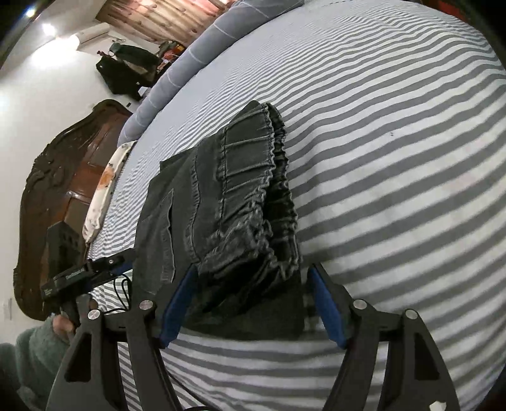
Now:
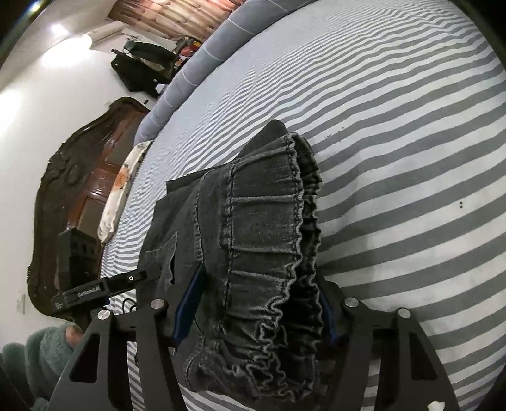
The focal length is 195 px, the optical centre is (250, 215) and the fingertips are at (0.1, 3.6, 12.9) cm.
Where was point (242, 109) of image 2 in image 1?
[227, 101]
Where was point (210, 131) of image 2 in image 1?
[197, 122]
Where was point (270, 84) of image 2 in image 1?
[251, 81]
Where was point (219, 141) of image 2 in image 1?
[207, 129]
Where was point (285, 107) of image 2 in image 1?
[262, 97]
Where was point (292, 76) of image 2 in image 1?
[269, 74]
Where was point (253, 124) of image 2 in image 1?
[236, 110]
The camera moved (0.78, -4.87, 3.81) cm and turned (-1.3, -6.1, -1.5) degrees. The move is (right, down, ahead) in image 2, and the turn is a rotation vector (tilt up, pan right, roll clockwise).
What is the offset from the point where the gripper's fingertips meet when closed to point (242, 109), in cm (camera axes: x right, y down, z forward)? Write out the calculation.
Match in image 1: (227, 101)
Lens distortion: too large to triangulate
Depth ~ 24.8 cm
Right of the camera ~ -1.1 cm
Down from the camera ~ -15.1 cm
Offset = (right, down, depth) - fingertips = (-1.1, -15.1, 24.8) - (0.1, 3.6, 12.9) = (-1.2, -18.7, 11.9) cm
Between the fingers? no
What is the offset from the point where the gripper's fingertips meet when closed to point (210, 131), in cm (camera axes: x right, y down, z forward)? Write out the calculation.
Match in image 1: (197, 122)
Lens distortion: too large to triangulate
Depth ~ 29.7 cm
Right of the camera ~ -6.6 cm
Down from the camera ~ -13.9 cm
Offset = (right, down, depth) - fingertips = (-6.6, -13.9, 29.7) - (0.1, 3.6, 12.9) = (-6.7, -17.5, 16.8) cm
Between the fingers? no
